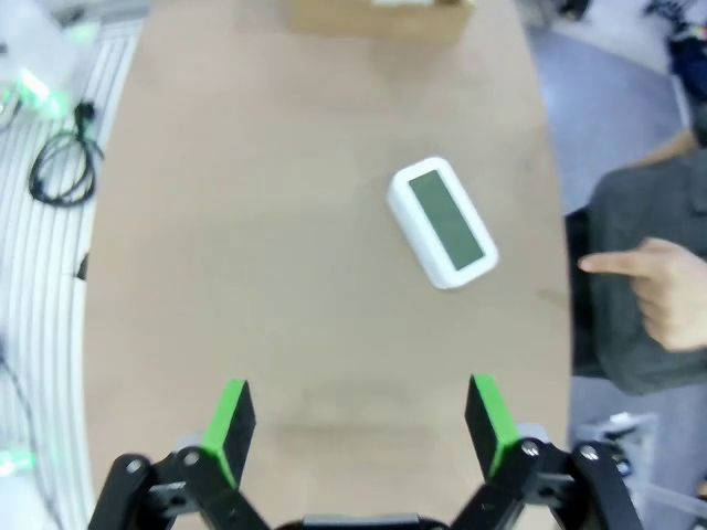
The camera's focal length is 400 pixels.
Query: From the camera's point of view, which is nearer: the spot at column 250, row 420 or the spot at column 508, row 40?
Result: the spot at column 250, row 420
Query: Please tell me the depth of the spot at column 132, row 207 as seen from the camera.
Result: around 427 millimeters
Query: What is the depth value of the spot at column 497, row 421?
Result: around 108 millimeters
